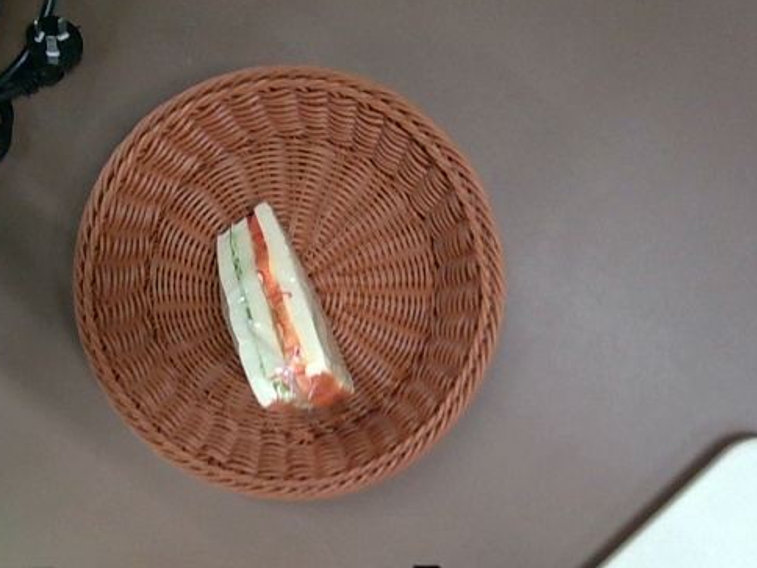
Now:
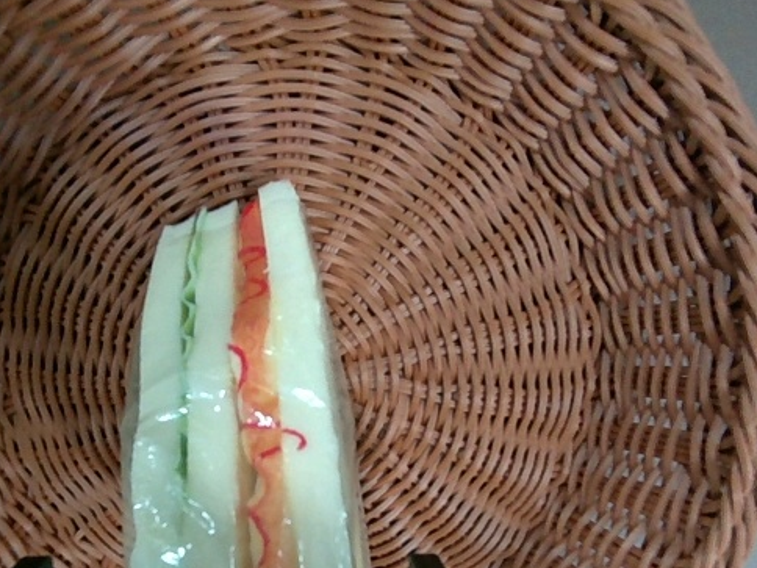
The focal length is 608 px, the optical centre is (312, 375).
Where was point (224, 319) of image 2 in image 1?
[252, 263]
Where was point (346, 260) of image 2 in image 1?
[300, 229]
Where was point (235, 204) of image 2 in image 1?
[245, 218]
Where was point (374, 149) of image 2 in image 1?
[300, 178]
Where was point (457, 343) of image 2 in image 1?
[359, 254]
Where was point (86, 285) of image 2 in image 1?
[188, 272]
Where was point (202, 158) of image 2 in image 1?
[226, 202]
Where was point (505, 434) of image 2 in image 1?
[395, 291]
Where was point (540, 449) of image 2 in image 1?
[416, 296]
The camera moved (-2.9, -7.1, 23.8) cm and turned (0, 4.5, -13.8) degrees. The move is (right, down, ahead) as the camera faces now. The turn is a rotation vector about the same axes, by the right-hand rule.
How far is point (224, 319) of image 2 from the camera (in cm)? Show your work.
Match in image 1: (252, 263)
Lens distortion: small
Corrected for the turn = (252, 263) rotated by (0, -4.5, 13.8) degrees = (233, 245)
Shift in y = 245 − 319 = -74 px
Pixels from centre = 245 − 375 = -130 px
Depth = (focal length × move down − pixels from centre × move ahead) / shift = (608 × (-7.1) − (-130) × 23.8) / (-74) = (-4316.8 − (-3094)) / (-74) = -1222.8 / (-74) = 16.5 cm
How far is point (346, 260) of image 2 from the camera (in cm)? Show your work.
Match in image 1: (300, 229)
Lens distortion: small
Corrected for the turn = (300, 229) rotated by (0, -4.5, 13.8) degrees = (288, 224)
Shift in x = 288 − 346 = -58 px
Pixels from centre = 288 − 312 = -24 px
Depth = (focal length × move right − pixels from centre × move ahead) / shift = (608 × (-2.9) − (-24) × 23.8) / (-58) = (-1763.2 − (-571.2)) / (-58) = -1192 / (-58) = 20.6 cm
